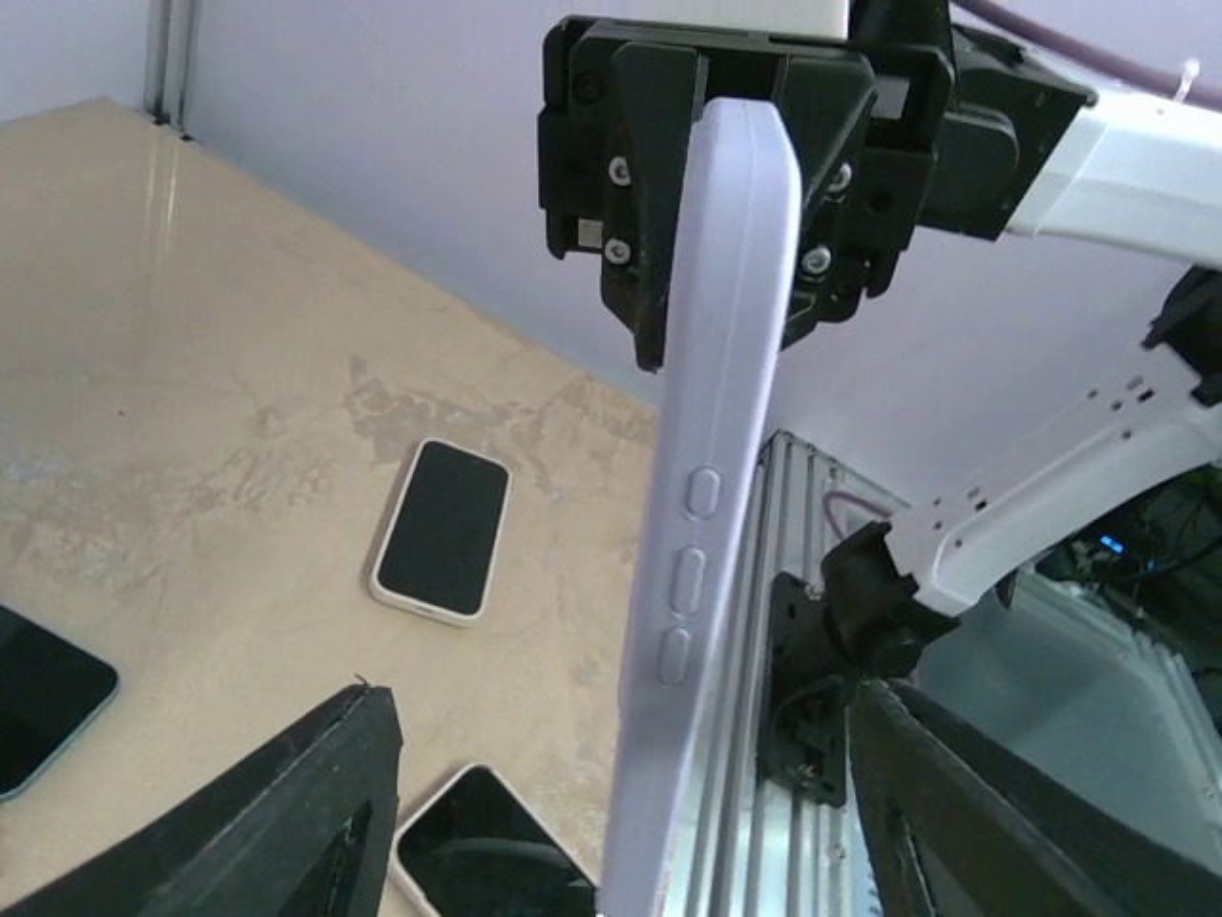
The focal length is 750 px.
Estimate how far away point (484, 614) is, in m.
0.498
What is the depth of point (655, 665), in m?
0.107
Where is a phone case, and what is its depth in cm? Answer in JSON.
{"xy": [396, 600], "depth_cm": 46.7}
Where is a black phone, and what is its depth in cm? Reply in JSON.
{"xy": [434, 562], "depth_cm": 49.6}
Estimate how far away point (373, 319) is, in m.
0.652
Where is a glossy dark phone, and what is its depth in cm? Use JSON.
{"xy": [472, 851], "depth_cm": 38.2}
